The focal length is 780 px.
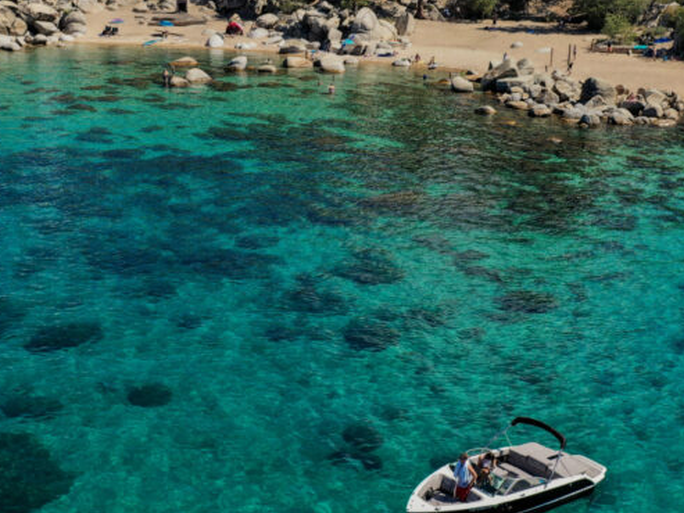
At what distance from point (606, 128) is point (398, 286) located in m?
40.9

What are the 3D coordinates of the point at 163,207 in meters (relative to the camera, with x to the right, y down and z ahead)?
(-10.80, -2.99, 46.87)

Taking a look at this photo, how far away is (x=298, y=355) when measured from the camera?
31509 mm

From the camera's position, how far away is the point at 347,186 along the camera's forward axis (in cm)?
5160

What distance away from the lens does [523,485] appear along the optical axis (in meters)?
22.3

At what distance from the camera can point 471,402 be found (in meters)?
28.6

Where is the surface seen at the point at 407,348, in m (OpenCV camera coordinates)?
(2.67, 3.77, 32.03)

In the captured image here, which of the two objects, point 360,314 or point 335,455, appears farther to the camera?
point 360,314

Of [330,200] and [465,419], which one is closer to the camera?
[465,419]

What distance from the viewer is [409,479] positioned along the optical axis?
2466 cm

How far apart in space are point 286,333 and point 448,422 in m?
8.74

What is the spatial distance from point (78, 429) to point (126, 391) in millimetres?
2591

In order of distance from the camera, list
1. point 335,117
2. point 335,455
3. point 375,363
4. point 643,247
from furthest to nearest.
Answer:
point 335,117 > point 643,247 > point 375,363 > point 335,455

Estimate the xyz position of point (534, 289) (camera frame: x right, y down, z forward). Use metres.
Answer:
(9.32, 1.56, 37.80)

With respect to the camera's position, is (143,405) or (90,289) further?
(90,289)

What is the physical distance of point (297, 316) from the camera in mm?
34586

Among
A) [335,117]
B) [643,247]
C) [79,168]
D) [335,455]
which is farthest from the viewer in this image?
[335,117]

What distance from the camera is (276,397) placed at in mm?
28826

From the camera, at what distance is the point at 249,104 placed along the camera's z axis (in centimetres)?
7453

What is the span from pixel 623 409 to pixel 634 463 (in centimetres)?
319

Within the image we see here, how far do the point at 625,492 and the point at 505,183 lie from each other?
31.4m

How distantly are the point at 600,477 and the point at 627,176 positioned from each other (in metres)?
37.2

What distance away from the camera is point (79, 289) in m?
36.1
